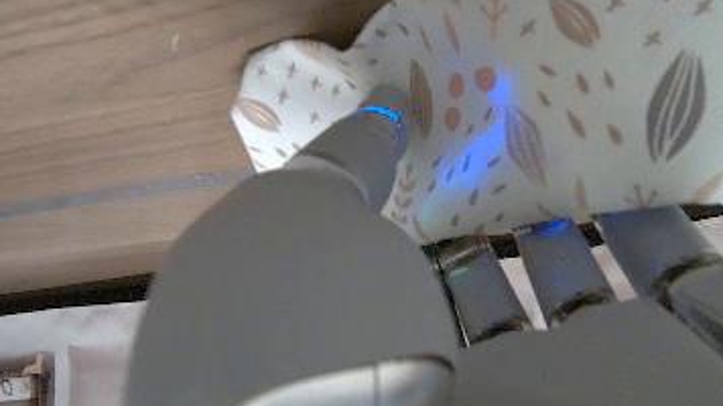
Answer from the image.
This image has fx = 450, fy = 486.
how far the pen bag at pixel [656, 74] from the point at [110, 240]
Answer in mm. around 363 mm
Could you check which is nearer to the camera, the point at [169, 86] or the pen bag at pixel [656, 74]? the pen bag at pixel [656, 74]
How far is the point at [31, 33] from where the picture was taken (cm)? around 13.6 cm
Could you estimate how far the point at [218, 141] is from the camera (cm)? around 20.6 cm
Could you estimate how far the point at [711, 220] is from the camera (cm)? around 34.8 cm
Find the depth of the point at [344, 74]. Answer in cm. around 12.9 cm
